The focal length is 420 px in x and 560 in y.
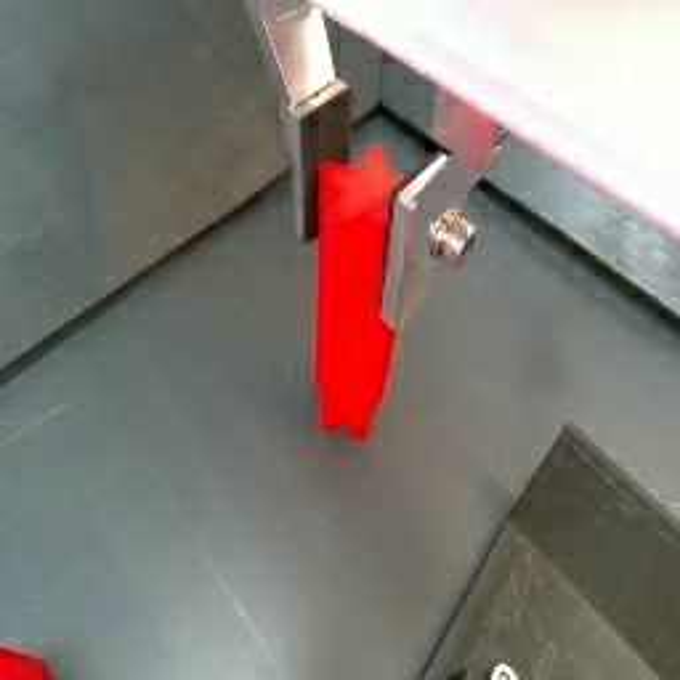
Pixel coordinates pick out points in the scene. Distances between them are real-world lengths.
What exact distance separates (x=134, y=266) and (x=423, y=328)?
167 millimetres

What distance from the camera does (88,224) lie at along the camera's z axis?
22.2cm

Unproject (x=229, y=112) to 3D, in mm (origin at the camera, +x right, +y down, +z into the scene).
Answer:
(-64, -109, 261)

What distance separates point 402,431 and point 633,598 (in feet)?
0.340

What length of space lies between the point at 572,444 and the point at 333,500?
0.103 metres

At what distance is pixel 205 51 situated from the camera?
250 mm

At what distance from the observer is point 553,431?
21.1 centimetres

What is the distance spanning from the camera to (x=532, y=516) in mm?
178

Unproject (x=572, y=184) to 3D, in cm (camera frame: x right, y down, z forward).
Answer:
(15.4, -7.6, 26.4)

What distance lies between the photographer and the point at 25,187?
206 millimetres

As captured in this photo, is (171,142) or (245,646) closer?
(245,646)

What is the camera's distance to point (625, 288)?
25.4 cm

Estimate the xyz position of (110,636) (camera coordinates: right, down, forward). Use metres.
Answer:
(-0.087, 0.086, 0.161)

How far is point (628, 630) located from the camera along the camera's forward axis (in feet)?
0.530

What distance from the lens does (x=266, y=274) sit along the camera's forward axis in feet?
0.825

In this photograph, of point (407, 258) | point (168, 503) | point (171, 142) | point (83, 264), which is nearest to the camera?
point (407, 258)

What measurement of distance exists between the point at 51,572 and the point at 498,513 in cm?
19.4

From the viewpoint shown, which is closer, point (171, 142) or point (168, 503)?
point (168, 503)

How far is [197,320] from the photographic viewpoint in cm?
23.4

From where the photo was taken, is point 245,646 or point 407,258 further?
point 245,646

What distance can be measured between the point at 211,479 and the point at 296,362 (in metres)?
0.063

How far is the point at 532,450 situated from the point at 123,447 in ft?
0.654

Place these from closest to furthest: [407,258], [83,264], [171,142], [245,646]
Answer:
[407,258] → [245,646] → [83,264] → [171,142]
